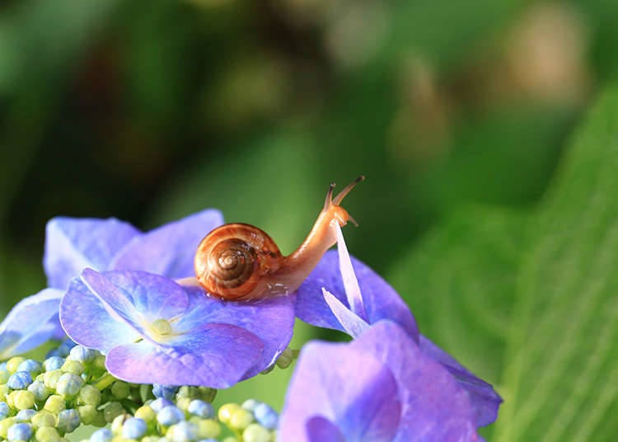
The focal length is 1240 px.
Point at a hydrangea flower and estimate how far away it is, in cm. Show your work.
Location: (174, 330)
Edges: (60, 312), (286, 346)
Span in the image = √((286 − 60)² + (346 − 312)²) = 229 px
Real span ≈ 3.8 cm
Distance from the camera = focal length × real span / span in the image = 1240 × 3.8 / 229 = 20.6 cm
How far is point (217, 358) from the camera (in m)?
0.197
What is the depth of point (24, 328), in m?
0.228
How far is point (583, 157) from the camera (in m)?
0.276
